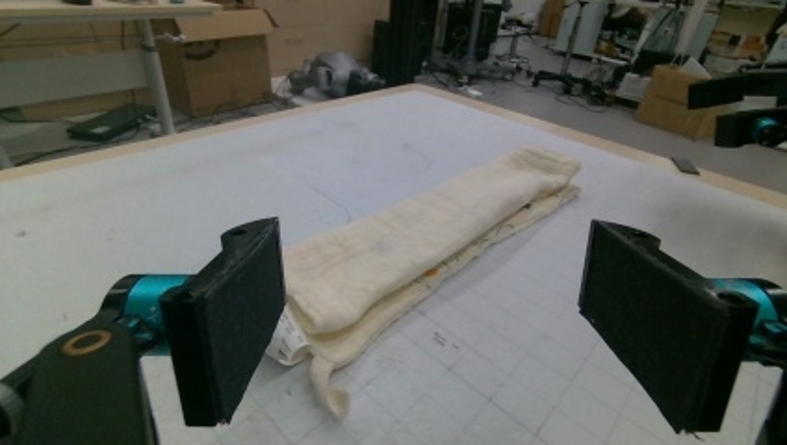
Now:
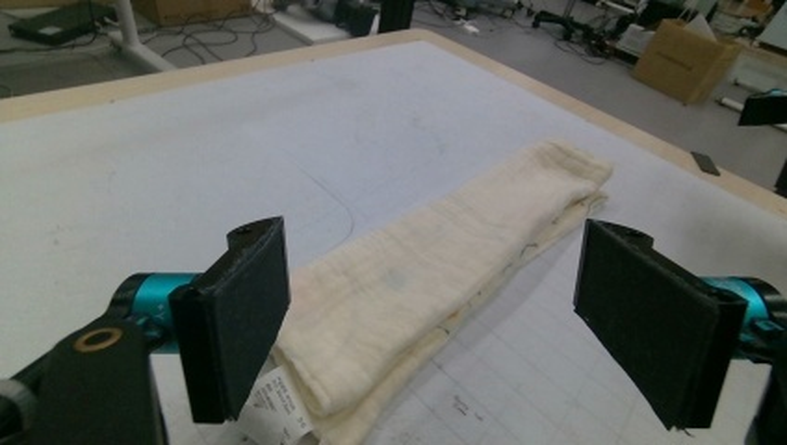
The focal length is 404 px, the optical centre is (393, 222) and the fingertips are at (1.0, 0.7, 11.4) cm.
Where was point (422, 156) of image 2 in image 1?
[411, 170]
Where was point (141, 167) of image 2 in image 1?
[176, 189]
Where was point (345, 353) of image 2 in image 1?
[338, 298]
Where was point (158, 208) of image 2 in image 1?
[190, 214]
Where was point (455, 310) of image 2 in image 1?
[433, 267]
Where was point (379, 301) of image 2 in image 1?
[367, 263]
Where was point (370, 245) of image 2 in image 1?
[361, 226]
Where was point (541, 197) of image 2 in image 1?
[512, 187]
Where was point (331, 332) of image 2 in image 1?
[327, 286]
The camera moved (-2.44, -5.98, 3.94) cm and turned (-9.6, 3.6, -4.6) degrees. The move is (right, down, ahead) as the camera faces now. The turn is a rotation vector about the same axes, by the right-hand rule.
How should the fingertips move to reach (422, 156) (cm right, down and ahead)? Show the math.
Same point in image 1: (411, 170)
Lens distortion: small
With the camera's turn undone = (411, 170) rotated by (9.6, -3.6, 4.6) degrees = (393, 100)
Shift in y = 100 − 156 = -56 px
Pixels from centre = 100 − 222 = -122 px
Depth = (focal length × move down − pixels from centre × move ahead) / shift = (404 × (-5.98) − (-122) × 3.94) / (-56) = (-2415.92 − (-480.68)) / (-56) = -1935.24 / (-56) = 34.6 cm
Right of the camera = (x − centre x) × depth / focal length = (422 − 393) × 34.6 / 404 = 2.5 cm
Down from the camera = (y − centre y) × depth / focal length = (156 − 222) × 34.6 / 404 = -5.7 cm
Offset = (right, down, depth) − fingertips = (2.5, -5.7, 34.6) − (1.0, 0.7, 11.4) = (1.5, -6.4, 23.2) cm
Between the fingers? no
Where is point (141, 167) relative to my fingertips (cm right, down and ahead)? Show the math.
Same point in image 1: (176, 189)
Lens distortion: small
With the camera's turn undone = (176, 189) rotated by (9.6, -3.6, 4.6) degrees = (141, 97)
Shift in y = 97 − 167 = -70 px
Pixels from centre = 97 − 222 = -125 px
Depth = (focal length × move down − pixels from centre × move ahead) / shift = (404 × (-5.98) − (-125) × 3.94) / (-70) = (-2415.92 − (-492.5)) / (-70) = -1923.42 / (-70) = 27.5 cm
Right of the camera ≈ -17.3 cm
Down from the camera ≈ -3.8 cm
Offset = (right, down, depth) − fingertips = (-17.3, -3.8, 27.5) − (1.0, 0.7, 11.4) = (-18.3, -4.5, 16.1) cm
Between the fingers? no
